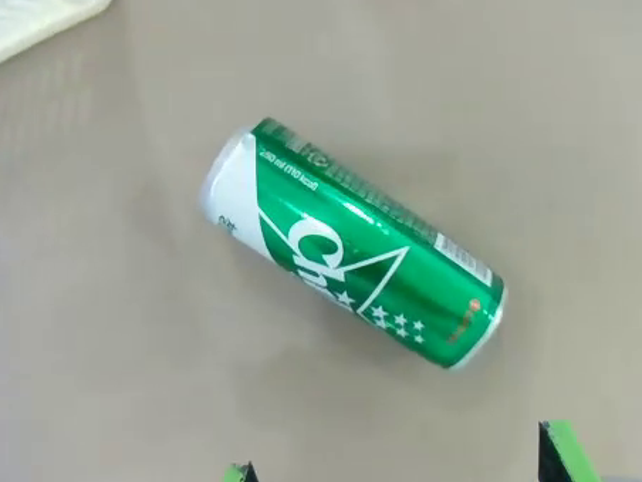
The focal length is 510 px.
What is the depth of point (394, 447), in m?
0.292
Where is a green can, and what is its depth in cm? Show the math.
Pixel: (351, 245)
Edge pixels: (220, 155), (490, 336)
Size in pixels = sqrt((490 - 220)^2 + (336 - 155)^2) = 325 px
True size: about 13.8 cm
Depth = focal length * true size / size in pixels = 510 * 13.8 / 325 = 21.7 cm
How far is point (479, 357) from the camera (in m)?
0.285
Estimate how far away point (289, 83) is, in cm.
24.4
